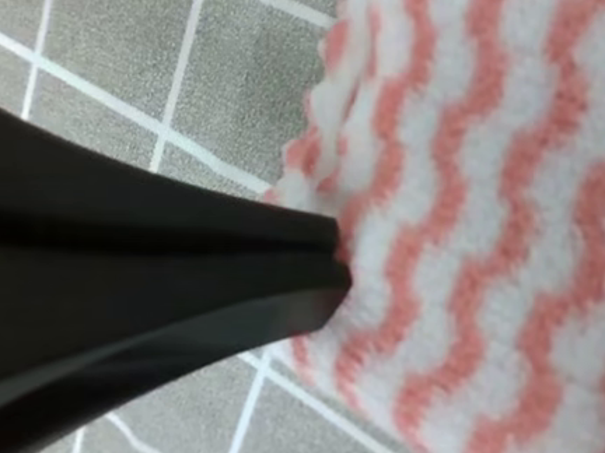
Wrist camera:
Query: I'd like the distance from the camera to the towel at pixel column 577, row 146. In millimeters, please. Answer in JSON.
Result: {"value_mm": 139}
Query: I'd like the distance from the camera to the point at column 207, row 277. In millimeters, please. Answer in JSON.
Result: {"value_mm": 124}
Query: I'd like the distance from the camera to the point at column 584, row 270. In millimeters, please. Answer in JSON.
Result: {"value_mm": 138}
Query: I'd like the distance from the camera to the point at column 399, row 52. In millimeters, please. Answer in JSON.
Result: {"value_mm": 157}
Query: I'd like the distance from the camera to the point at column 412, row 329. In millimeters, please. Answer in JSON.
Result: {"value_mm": 152}
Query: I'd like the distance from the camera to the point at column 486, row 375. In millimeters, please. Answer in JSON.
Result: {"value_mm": 144}
